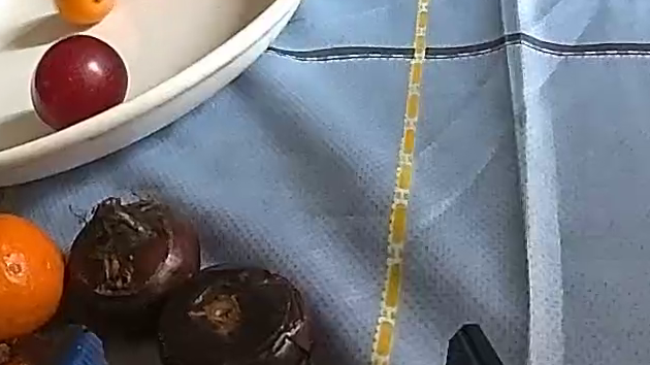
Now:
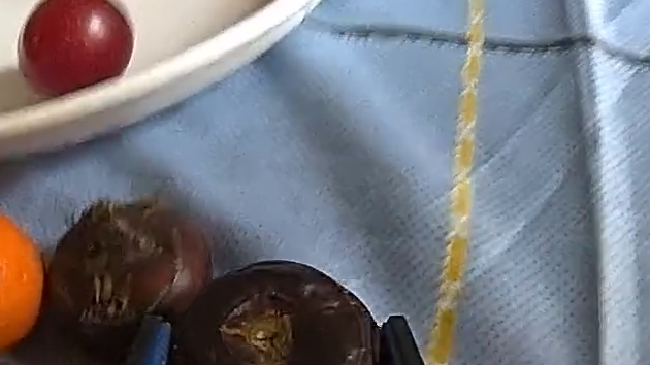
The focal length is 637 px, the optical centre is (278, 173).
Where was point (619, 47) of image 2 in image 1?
[547, 40]
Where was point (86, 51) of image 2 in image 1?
[88, 87]
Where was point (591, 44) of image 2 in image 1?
[520, 40]
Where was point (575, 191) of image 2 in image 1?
[505, 162]
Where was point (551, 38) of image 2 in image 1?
[486, 40]
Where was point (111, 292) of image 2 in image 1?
[118, 269]
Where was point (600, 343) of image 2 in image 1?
[528, 281]
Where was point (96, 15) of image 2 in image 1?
[94, 58]
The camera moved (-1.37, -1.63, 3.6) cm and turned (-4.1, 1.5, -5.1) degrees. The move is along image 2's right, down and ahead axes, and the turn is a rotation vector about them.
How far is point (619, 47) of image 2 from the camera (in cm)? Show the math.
Same point in image 1: (547, 40)
Lens distortion: too large to triangulate
Depth by eye ≈ 20.3 cm
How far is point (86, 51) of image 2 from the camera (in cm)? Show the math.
Same point in image 1: (88, 87)
Lens distortion: too large to triangulate
Depth by eye ≈ 18.5 cm
